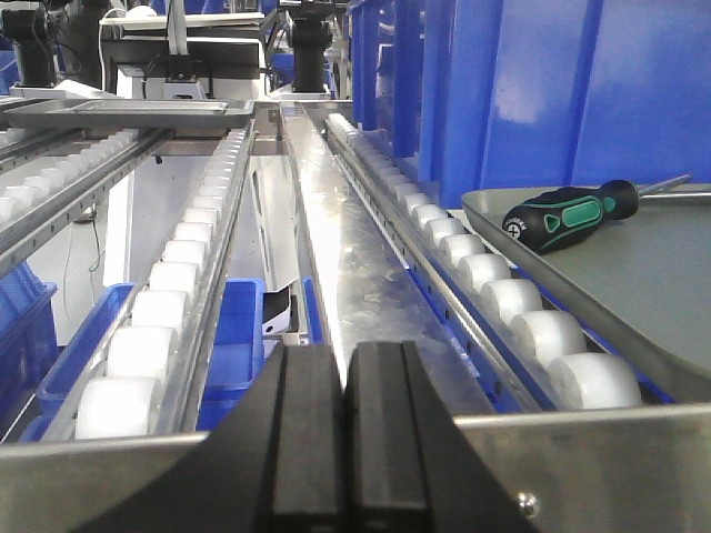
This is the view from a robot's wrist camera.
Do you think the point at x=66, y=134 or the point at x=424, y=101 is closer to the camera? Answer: point at x=424, y=101
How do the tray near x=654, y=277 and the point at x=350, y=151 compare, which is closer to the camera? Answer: tray near x=654, y=277
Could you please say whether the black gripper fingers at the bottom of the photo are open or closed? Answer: Closed, or nearly so
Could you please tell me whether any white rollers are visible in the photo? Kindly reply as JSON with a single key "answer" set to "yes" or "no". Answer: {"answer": "yes"}
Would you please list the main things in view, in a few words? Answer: Roller rails, screwdriver, grey tray, blue bins, black gripper fingers
